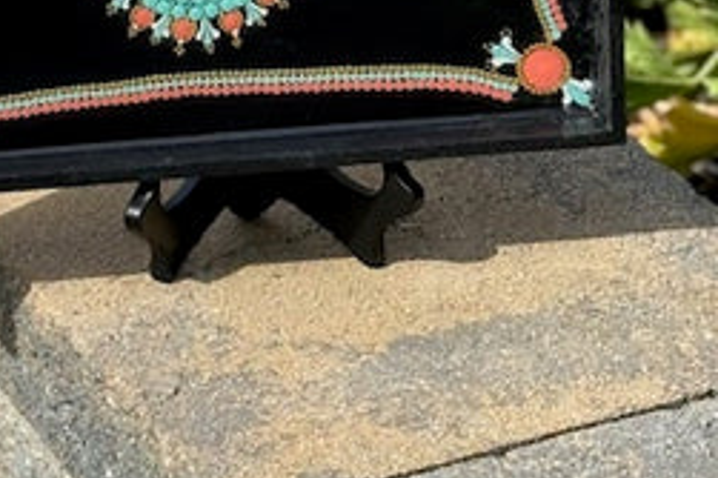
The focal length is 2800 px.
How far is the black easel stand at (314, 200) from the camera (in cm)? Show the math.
Edge pixels: (124, 224), (423, 202)
True size: about 23.8 cm
Size in the image = sqrt((423 - 124)^2 + (224 - 202)^2) = 300 px
Distance = focal length * true size / size in the image = 2800 * 23.8 / 300 = 222.1 cm
